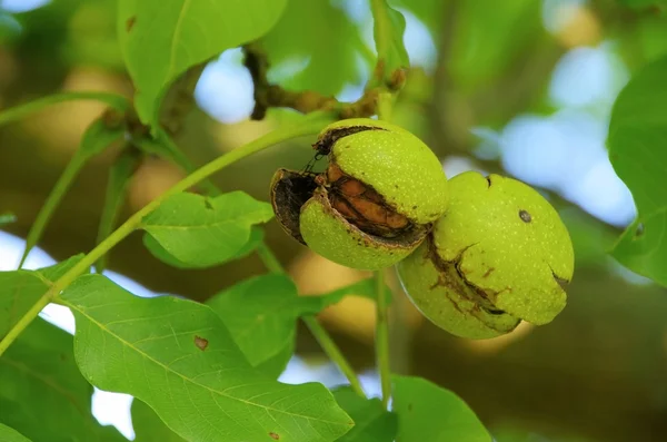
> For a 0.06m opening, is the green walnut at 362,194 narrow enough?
Yes.
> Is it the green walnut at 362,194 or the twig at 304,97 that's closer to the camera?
The green walnut.
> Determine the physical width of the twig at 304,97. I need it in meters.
~0.008m.
